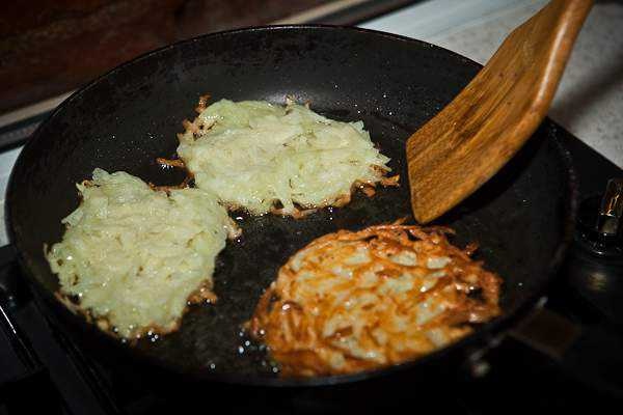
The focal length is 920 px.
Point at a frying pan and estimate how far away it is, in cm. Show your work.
Pixel: (268, 242)
Endpoints: (15, 171), (571, 188)
Span in the image = sqrt((571 - 15)**2 + (188 - 171)**2) = 556 px
Real span ~ 28.5 cm
Depth = focal length * real span / span in the image = 920 * 28.5 / 556 = 47.2 cm
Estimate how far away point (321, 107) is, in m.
0.525
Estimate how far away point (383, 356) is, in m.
0.395
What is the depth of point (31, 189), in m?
0.441
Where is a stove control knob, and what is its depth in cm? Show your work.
Pixel: (603, 221)
Endpoints: (598, 254), (611, 178)
Span in the image = sqrt((611 - 598)**2 + (254 - 178)**2) = 77 px
Real span ~ 3.7 cm
Depth = focal length * real span / span in the image = 920 * 3.7 / 77 = 44.2 cm
